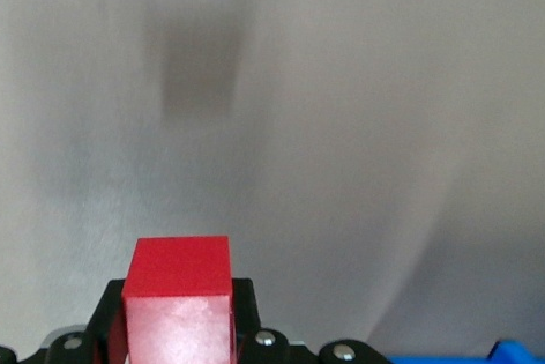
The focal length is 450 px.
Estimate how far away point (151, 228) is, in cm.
26.1
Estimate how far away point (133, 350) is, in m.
0.143
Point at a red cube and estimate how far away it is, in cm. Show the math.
Location: (177, 294)
Edge pixels: (125, 310), (231, 306)
Apparent size = √((231 - 125)² + (310 - 306)²) = 106 px
True size ≈ 3.3 cm
Depth = focal length × true size / apparent size = 450 × 3.3 / 106 = 14.0 cm
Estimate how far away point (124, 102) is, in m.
0.228
